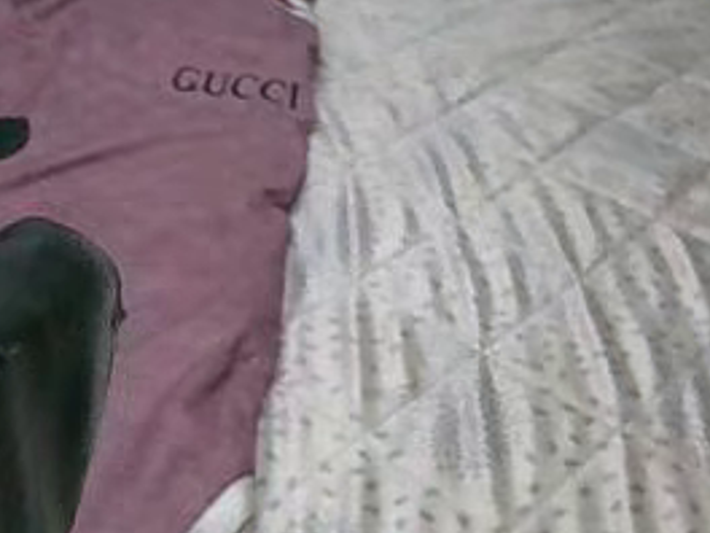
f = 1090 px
[request] Depth estimate for the surface at <455, 388>, please. Answer in cm.
[reply] approximately 62.9 centimeters
[request] How long would a straight line from the surface at <563, 356> to the surface at <455, 388> be? Answer in cm.
[reply] approximately 7.1 centimeters
[request] what depth is the surface at <544, 292> at
Answer in cm.
[reply] approximately 69.6 centimeters
[request] which is nearer, the surface at <463, 98> or the surface at <281, 488>
[reply] the surface at <281, 488>
[request] Relative to the camera, is the surface at <563, 356> nearer than the surface at <133, 496>?
[reply] no
